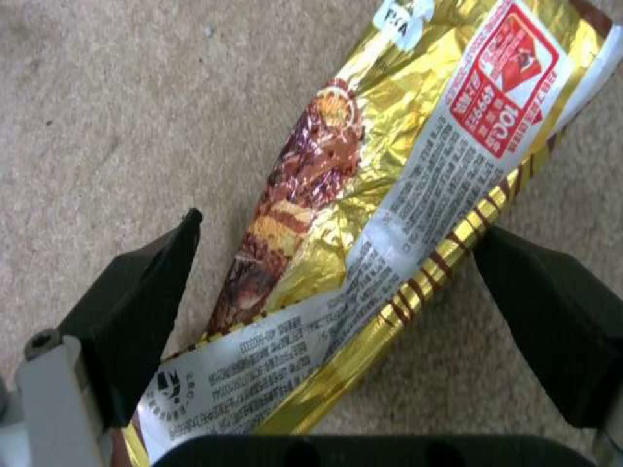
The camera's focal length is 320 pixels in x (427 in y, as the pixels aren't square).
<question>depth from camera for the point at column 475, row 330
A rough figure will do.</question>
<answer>12 cm</answer>
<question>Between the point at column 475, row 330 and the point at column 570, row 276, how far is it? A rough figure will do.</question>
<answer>4 cm</answer>
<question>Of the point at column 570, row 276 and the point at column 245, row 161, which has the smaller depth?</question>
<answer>The point at column 570, row 276</answer>
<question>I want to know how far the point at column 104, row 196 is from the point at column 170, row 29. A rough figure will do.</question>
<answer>7 cm</answer>
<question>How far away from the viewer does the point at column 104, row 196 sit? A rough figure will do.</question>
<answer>15 cm</answer>
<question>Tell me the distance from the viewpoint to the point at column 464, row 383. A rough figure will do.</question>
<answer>11 cm</answer>
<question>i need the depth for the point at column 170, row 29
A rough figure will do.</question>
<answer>16 cm</answer>
